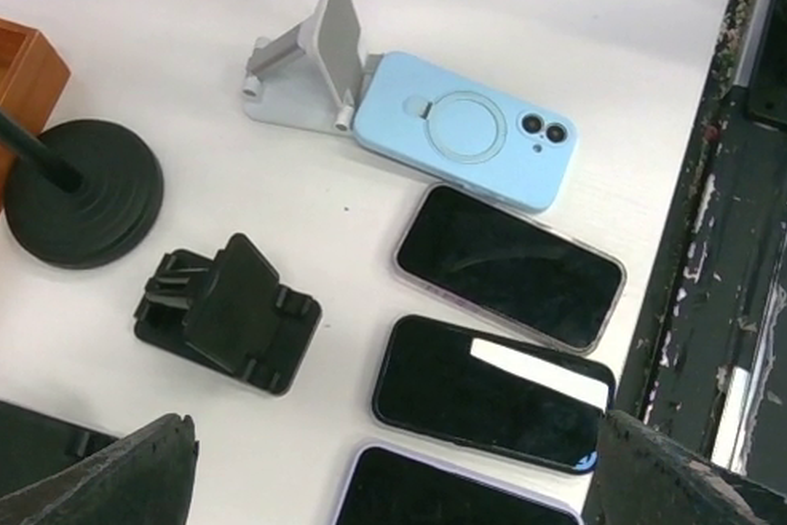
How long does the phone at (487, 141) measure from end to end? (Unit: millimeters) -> I'd put the phone at (487, 141) at 151 mm.
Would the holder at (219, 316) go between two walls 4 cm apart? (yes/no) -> No.
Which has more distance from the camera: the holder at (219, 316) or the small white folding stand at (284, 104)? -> The small white folding stand is deeper.
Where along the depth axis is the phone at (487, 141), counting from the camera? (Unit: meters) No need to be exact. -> Depth: 0.48 m.
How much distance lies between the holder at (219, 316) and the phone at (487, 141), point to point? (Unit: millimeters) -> 227 mm
